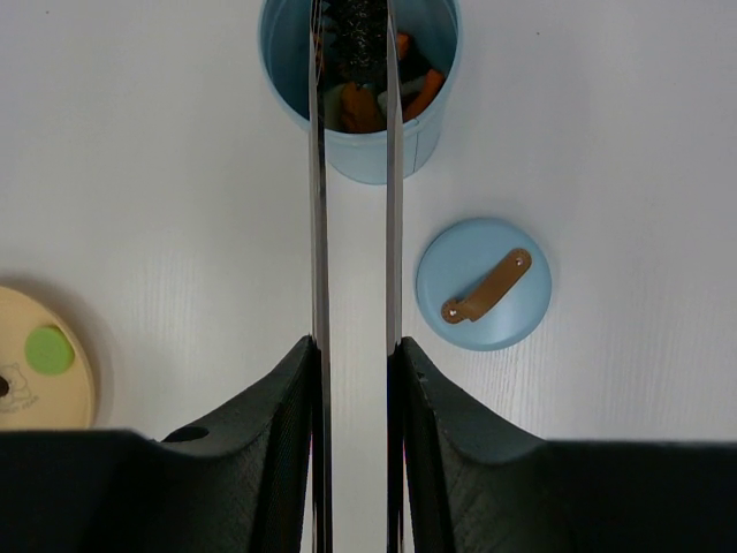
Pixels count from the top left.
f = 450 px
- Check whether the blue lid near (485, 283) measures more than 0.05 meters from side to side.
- Yes.
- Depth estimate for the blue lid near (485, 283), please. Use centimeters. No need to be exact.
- About 35 centimeters from the camera.
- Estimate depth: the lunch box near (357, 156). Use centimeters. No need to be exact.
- 27 centimeters, roughly.
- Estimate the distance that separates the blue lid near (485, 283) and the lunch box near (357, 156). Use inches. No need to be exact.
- The distance is about 6 inches.
